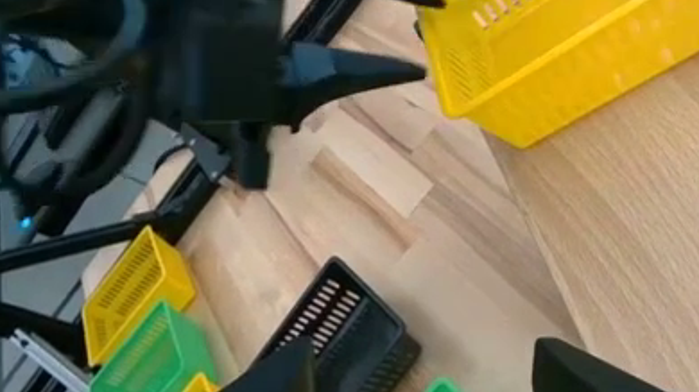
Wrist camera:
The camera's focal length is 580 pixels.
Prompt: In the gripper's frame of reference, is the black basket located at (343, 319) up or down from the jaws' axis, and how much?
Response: 17.7 cm down

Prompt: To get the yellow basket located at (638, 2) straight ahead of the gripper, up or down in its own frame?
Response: up

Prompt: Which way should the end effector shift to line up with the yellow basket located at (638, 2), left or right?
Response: right

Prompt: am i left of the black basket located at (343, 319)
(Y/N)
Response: N

